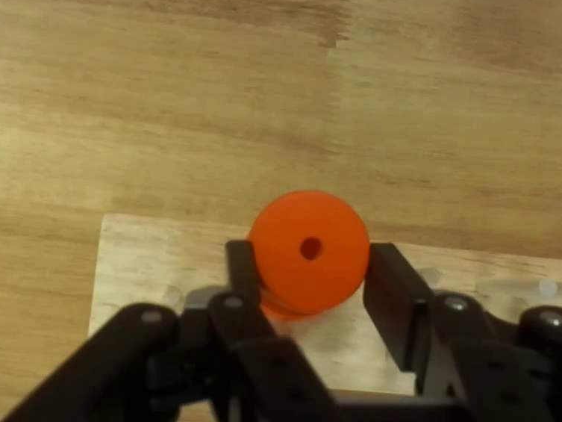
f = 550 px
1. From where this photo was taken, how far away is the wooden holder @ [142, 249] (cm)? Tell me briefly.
19.7 cm from the camera.
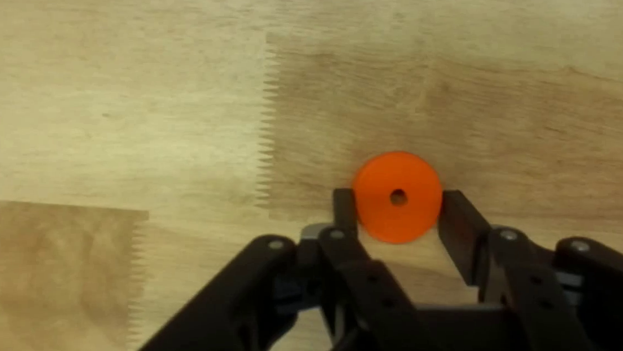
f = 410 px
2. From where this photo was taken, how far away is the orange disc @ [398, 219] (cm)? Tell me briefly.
16.1 cm from the camera.
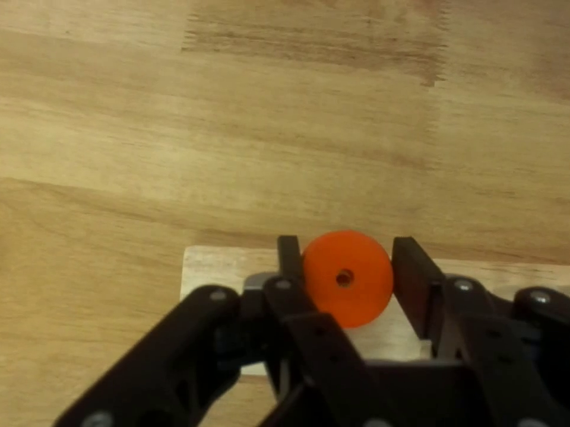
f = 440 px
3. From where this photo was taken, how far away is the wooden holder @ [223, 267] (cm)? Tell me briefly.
19.1 cm from the camera.
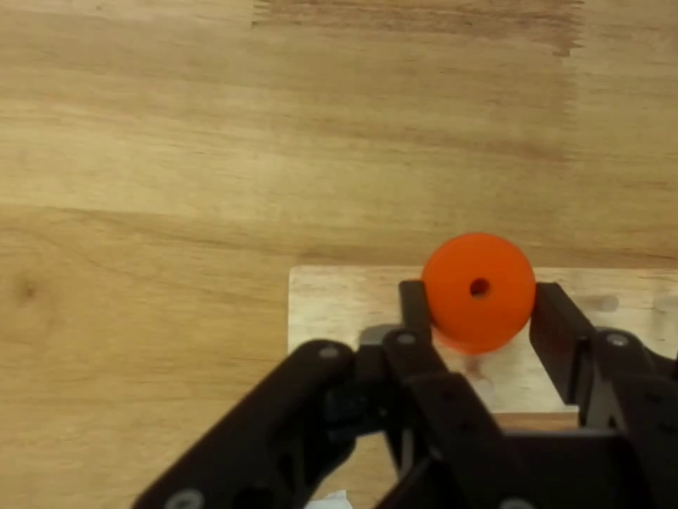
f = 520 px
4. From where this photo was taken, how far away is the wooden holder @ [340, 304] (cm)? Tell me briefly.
20.0 cm from the camera.
